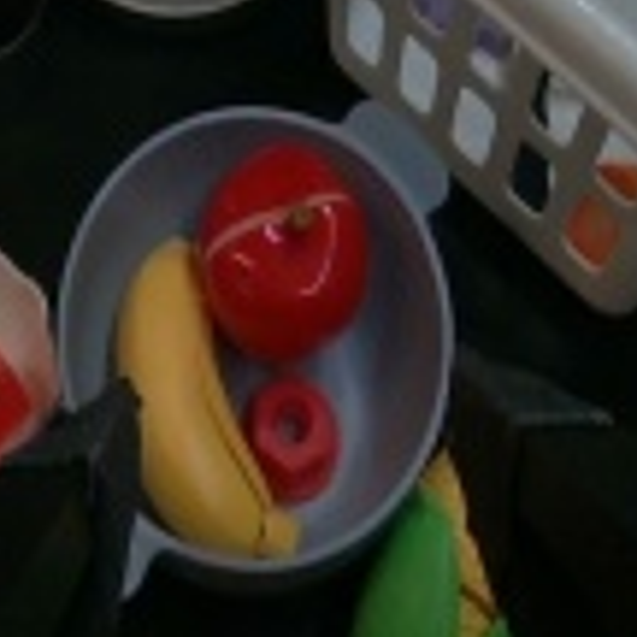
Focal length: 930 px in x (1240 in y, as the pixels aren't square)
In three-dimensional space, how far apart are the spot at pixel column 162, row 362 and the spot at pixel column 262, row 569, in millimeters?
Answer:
The distance is about 60 mm.
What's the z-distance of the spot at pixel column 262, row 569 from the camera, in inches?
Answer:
10.1 in or so.
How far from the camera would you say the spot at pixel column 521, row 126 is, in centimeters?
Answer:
About 32.4 cm.
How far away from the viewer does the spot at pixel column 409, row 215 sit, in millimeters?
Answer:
About 294 mm from the camera.
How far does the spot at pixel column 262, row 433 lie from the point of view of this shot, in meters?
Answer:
It's roughly 0.296 m from the lens.
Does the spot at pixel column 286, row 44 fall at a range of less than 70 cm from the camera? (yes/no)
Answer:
Yes.
